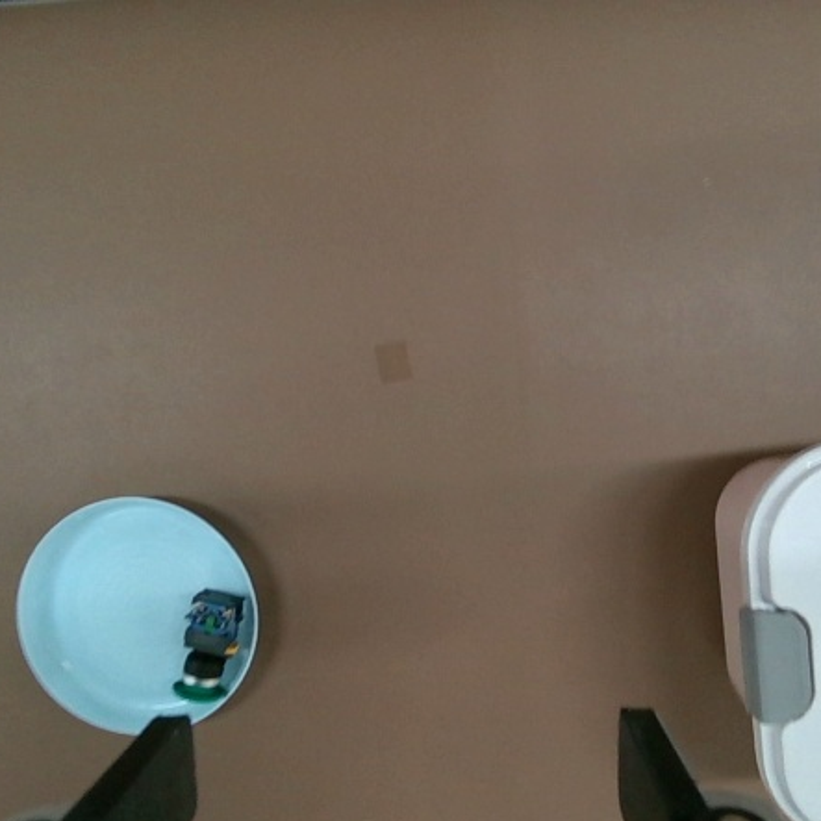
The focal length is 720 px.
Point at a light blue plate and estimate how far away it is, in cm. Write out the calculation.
Position in the image: (113, 575)
Edges: (19, 635), (254, 591)
Size in pixels = sqrt((254 - 19)^2 + (635 - 591)^2) = 239 px
True size ≈ 18.0 cm
Depth = focal length * true size / size in pixels = 720 * 18.0 / 239 = 54.2 cm
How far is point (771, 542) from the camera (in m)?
0.388
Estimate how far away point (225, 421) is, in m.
0.545
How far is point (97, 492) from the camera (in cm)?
55.3
